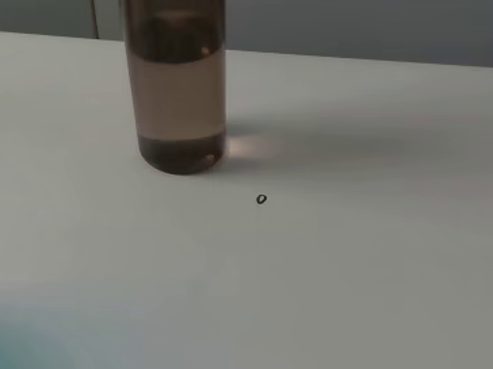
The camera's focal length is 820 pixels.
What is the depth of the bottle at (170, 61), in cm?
50.9
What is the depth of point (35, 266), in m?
0.507
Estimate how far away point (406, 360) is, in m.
0.462
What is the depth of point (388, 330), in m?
0.476
